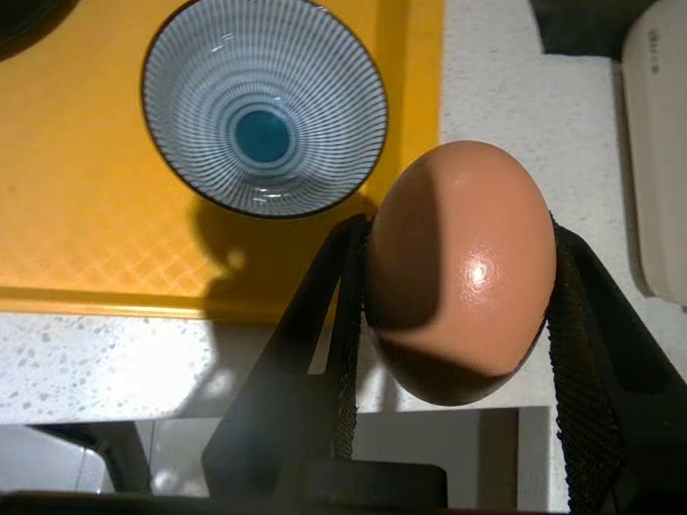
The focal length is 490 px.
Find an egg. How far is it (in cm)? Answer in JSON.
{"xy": [459, 271], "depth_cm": 9.9}
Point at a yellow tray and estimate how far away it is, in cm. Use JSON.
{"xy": [36, 236], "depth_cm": 22.9}
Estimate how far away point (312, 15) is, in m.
0.225
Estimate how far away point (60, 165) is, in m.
0.235
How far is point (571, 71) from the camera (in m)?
0.390
